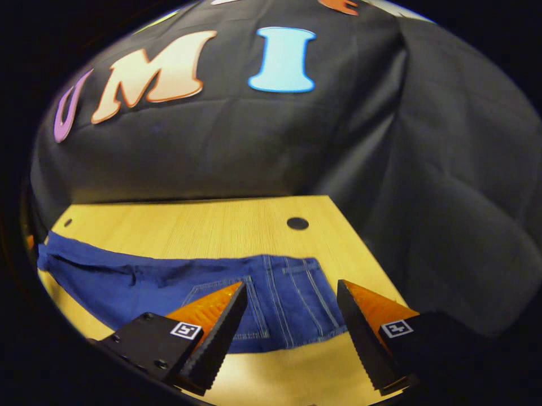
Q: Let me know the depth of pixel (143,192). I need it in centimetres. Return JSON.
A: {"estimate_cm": 47.9}
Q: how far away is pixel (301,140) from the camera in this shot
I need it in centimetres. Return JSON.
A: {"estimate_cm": 44.9}
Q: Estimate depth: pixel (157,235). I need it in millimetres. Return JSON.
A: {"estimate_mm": 385}
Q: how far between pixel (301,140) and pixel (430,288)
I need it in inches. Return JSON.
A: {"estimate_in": 27.2}
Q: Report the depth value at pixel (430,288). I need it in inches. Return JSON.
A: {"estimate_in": 14.1}
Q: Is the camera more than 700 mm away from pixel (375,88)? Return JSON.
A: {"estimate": false}
